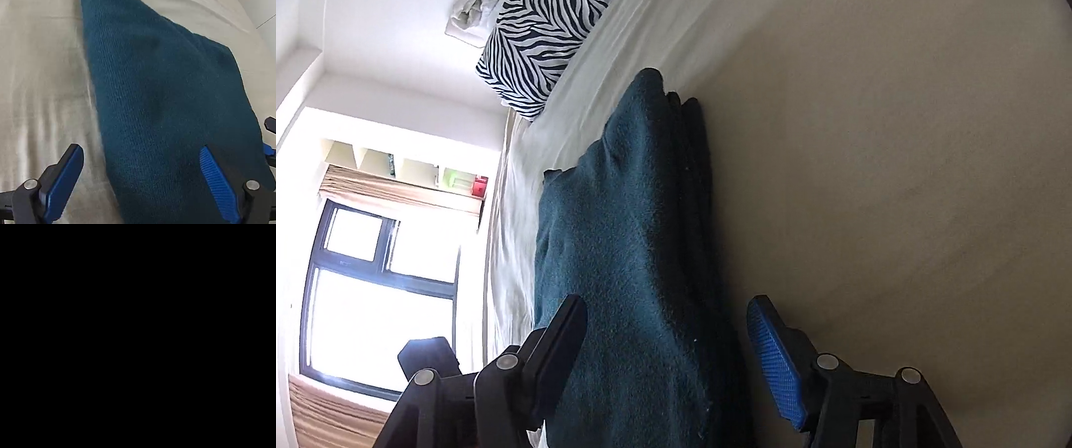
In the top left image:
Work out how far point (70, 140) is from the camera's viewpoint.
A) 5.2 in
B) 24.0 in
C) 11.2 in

A

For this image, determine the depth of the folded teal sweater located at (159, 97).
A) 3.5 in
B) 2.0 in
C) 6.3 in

C

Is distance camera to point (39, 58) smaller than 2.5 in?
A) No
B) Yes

A

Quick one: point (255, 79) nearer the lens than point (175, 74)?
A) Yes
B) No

B

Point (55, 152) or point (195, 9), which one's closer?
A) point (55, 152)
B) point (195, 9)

A

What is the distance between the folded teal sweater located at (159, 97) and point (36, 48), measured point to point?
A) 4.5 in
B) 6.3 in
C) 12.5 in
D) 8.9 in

A

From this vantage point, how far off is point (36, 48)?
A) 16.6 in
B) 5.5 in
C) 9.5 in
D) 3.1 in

B

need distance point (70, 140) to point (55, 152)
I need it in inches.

0.6 in.

